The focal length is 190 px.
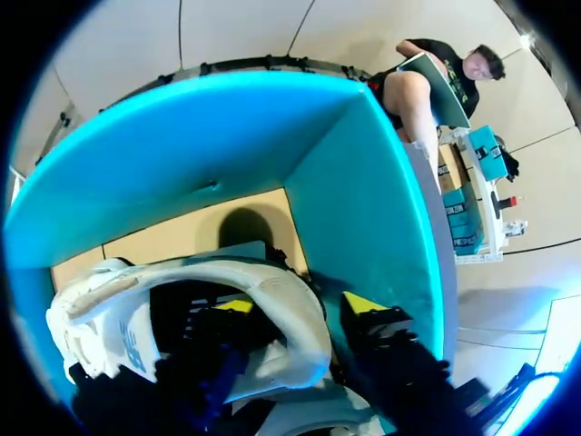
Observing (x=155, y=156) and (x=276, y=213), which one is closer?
(x=155, y=156)

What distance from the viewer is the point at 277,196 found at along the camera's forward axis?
0.187 metres

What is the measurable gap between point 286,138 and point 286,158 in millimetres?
27

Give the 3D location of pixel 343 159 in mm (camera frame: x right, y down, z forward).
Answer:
(21, -34, 96)

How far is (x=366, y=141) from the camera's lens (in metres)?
0.077

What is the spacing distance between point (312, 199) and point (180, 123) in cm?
10.4

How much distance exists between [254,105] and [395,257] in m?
0.089

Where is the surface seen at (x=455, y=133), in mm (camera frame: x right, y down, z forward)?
(904, -537, 771)

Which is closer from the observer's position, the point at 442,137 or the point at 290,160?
the point at 290,160

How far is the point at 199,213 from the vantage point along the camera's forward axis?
6.24 inches

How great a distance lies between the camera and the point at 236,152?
0.092 m

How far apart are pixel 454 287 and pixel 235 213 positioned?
0.438m

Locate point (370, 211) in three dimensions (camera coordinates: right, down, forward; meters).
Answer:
(0.033, -0.006, 0.090)

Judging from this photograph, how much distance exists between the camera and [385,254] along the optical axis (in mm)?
88

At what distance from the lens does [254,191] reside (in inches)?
6.64

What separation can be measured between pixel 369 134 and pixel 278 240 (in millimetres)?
131

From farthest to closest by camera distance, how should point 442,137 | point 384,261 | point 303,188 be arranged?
point 442,137 → point 303,188 → point 384,261

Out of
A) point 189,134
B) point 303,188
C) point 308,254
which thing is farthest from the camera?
point 308,254

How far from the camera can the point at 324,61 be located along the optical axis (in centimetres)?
126.1

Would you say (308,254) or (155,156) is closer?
(155,156)

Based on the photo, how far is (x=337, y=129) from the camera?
0.091 meters

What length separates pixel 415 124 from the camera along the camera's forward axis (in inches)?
20.06

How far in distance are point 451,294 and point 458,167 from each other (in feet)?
3.294
